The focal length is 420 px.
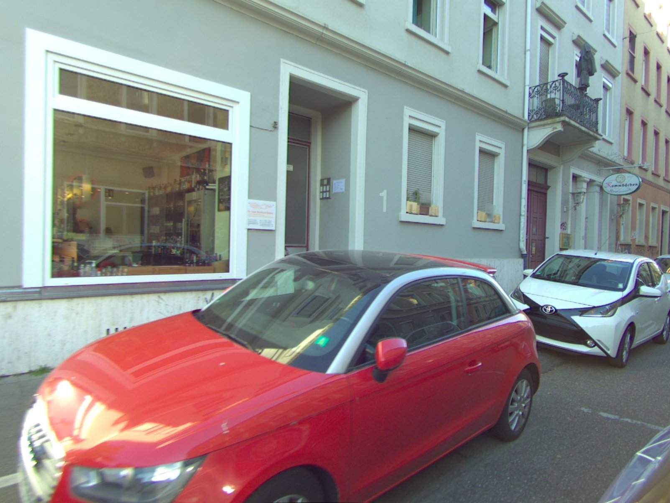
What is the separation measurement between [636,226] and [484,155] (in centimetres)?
1226

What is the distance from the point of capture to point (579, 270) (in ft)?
24.6

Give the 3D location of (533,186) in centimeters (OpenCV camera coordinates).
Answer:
(577, -184, 1241)

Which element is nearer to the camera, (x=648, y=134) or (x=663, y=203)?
(x=648, y=134)

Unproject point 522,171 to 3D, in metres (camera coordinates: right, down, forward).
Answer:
(4.95, -2.03, 11.24)

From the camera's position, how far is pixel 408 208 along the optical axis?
8159 mm

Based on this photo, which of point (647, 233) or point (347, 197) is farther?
point (647, 233)

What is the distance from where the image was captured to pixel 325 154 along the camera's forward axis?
25.8ft

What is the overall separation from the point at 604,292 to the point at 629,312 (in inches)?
14.1

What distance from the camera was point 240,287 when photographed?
9.79 feet

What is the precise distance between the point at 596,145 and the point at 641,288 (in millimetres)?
10709

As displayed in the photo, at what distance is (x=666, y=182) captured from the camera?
21259 mm

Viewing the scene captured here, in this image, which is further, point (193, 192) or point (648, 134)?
point (648, 134)

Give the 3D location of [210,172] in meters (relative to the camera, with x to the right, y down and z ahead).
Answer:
(-1.97, -1.21, 6.48)

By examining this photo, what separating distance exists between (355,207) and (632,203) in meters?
14.0

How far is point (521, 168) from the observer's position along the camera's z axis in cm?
1122

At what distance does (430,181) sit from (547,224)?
20.8ft

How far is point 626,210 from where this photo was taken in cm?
1628

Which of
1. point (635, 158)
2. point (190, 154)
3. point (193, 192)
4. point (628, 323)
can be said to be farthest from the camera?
point (635, 158)

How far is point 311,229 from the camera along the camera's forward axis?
26.6 ft

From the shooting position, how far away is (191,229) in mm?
6694

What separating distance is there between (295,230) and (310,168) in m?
1.19

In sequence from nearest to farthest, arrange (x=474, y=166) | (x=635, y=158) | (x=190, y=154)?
(x=190, y=154), (x=474, y=166), (x=635, y=158)
